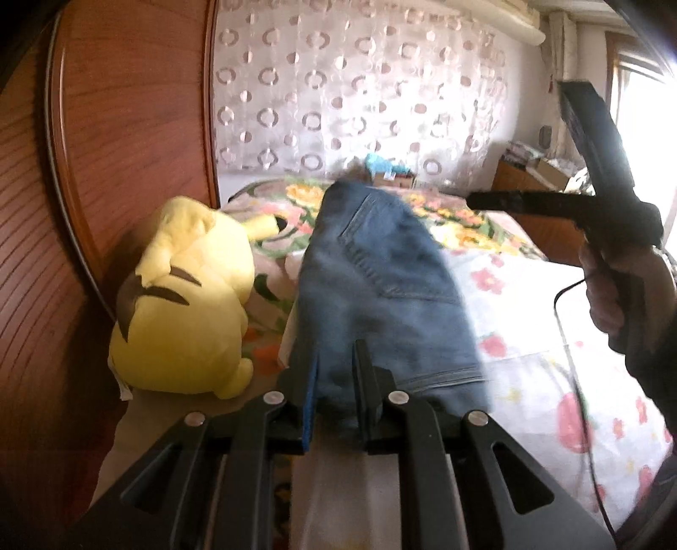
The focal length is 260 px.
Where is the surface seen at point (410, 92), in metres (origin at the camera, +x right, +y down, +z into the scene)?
(0.534, -1.344, 1.441)

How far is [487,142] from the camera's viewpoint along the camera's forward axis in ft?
5.321

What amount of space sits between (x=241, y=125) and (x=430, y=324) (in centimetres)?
195.1

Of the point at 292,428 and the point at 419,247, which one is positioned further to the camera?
the point at 419,247

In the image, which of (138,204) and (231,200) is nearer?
(138,204)

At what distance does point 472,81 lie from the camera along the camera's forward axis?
1.303 m

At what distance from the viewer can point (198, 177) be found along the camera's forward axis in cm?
82.8

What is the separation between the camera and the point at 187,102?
612mm

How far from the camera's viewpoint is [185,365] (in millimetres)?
310

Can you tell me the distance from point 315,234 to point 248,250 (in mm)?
374

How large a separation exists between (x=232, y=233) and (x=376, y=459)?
48.6cm

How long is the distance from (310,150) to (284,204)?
97.6 centimetres

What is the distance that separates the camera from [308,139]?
5.493 ft

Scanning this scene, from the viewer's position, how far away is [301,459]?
138mm

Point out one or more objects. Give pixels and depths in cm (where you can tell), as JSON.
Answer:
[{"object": "blue jeans", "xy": [381, 288], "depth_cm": 18.9}, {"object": "thin black cable", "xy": [583, 416]}, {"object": "wooden headboard", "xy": [106, 148]}]

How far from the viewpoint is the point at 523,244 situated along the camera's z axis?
39.75 inches

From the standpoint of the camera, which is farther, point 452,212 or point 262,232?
point 452,212

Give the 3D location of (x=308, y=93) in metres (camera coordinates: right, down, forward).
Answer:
(-0.191, -1.286, 1.443)
